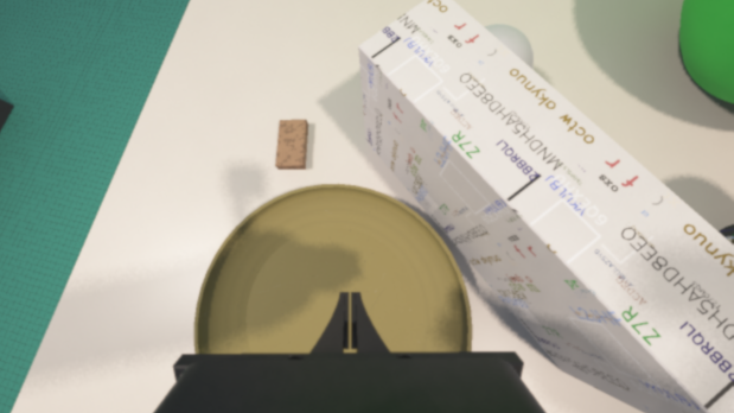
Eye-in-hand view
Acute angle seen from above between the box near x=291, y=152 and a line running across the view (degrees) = 89
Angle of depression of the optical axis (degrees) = 75
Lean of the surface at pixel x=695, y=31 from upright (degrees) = 31
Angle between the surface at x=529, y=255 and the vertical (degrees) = 0
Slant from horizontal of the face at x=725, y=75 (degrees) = 57
